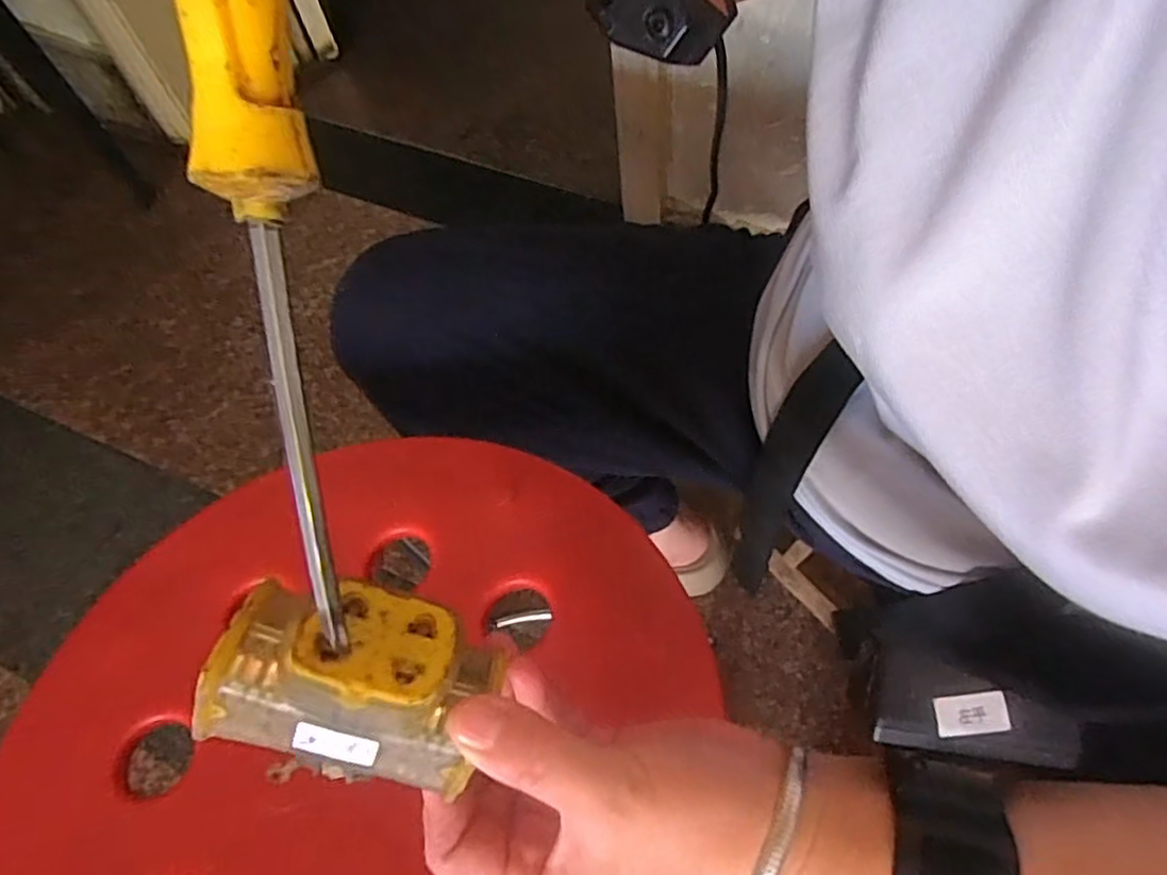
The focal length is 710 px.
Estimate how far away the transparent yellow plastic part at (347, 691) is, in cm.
21.2
